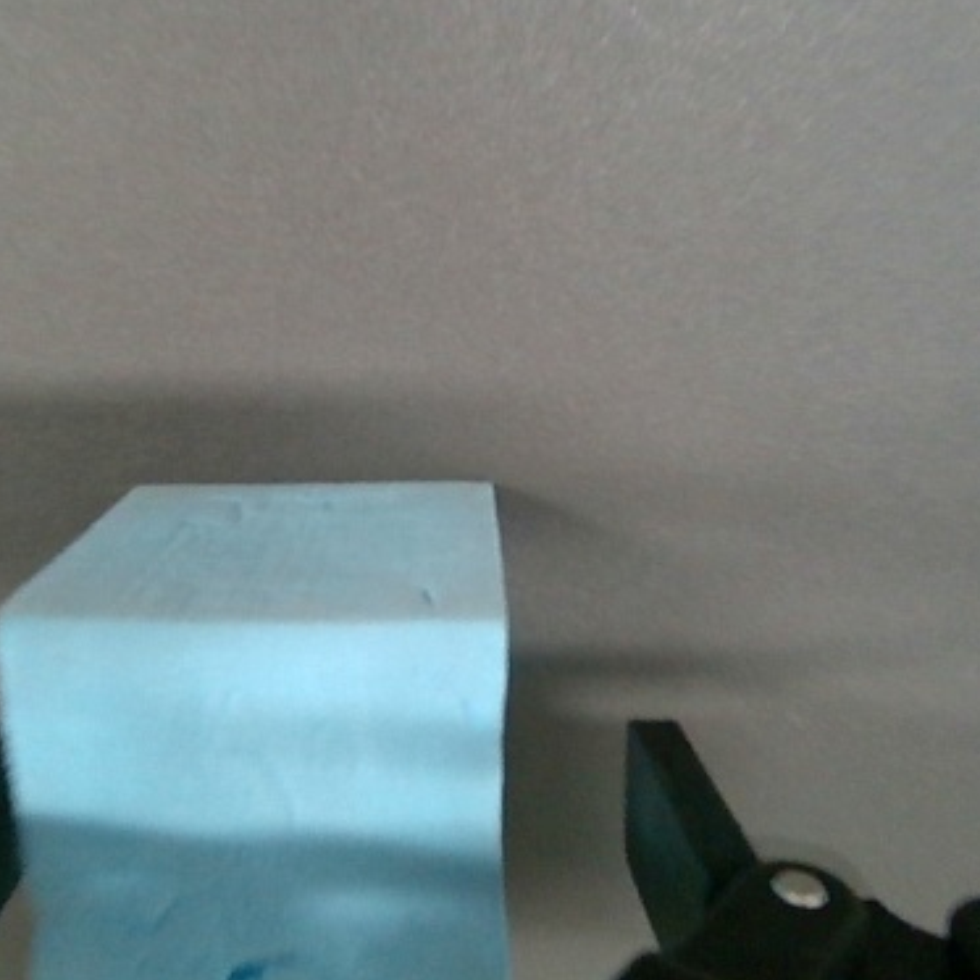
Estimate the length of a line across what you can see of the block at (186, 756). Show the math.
Actual size: about 5.6 cm
Edge pixels: (10, 759), (501, 753)
Size in the image = sqrt((501 - 10)^2 + (759 - 753)^2) = 491 px
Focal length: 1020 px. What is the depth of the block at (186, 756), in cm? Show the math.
Depth = focal length * actual size / size in the image = 1020 * 5.6 / 491 = 11.6 cm
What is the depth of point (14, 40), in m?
0.16
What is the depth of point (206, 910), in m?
0.12
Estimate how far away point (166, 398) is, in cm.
16.8
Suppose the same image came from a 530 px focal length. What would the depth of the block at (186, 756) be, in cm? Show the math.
Depth = focal length * actual size / size in the image = 530 * 5.6 / 491 = 6.0 cm
